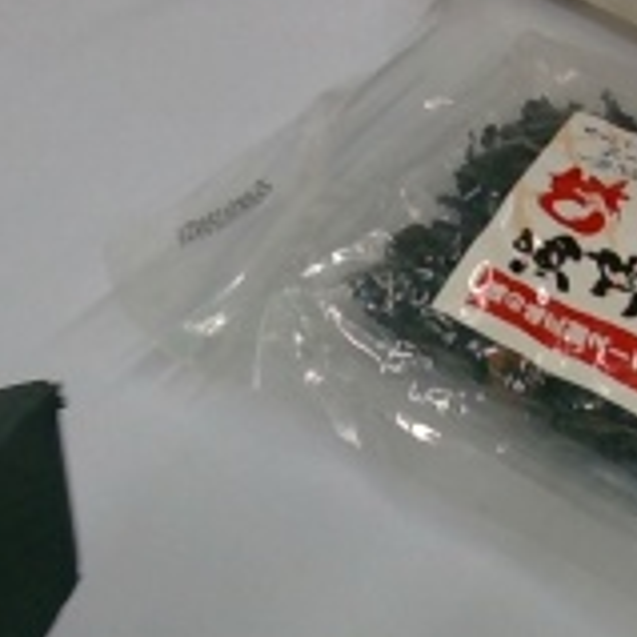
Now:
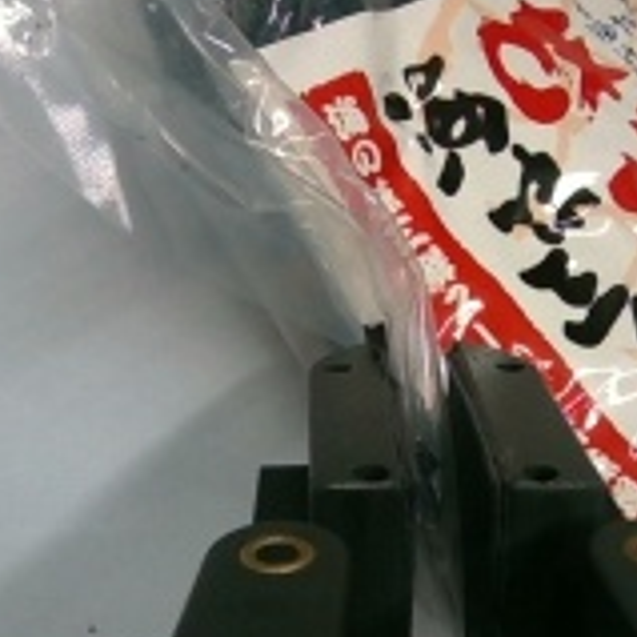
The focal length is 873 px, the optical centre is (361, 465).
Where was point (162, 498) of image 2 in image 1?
[500, 449]
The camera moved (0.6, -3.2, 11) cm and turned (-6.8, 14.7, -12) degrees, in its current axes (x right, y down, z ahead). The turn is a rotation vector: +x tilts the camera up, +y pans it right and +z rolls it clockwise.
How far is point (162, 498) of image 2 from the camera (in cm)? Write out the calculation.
Match in image 1: (500, 449)
Lens distortion: small
Without the rotation = (500, 449) rotated by (6.8, -14.7, 12) degrees = (287, 351)
Disparity in y = 351 - 498 = -147 px
Pixels from centre = 351 - 465 = -114 px
Depth = (focal length · move down - pixels from centre · move ahead) / disparity = (873 · (-3.2) - (-114) · 11) / (-147) = (-2793.6 - (-1254)) / (-147) = -1539.6 / (-147) = 10.5 cm
